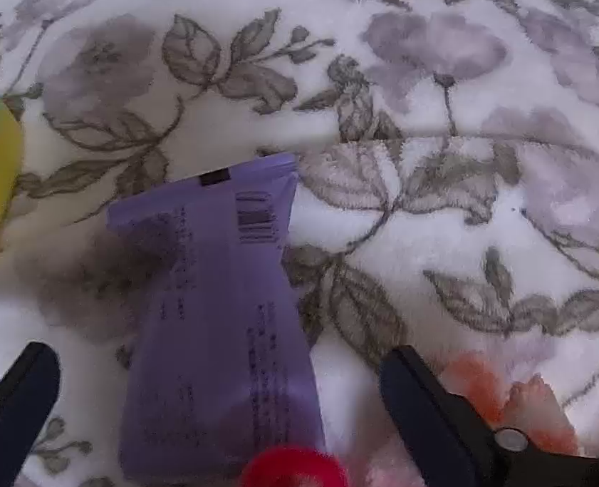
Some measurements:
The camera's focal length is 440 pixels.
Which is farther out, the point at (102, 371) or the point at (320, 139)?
point at (320, 139)

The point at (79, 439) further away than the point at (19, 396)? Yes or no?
yes

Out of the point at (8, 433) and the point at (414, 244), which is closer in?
point at (8, 433)

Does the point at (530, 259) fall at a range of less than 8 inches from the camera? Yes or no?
yes

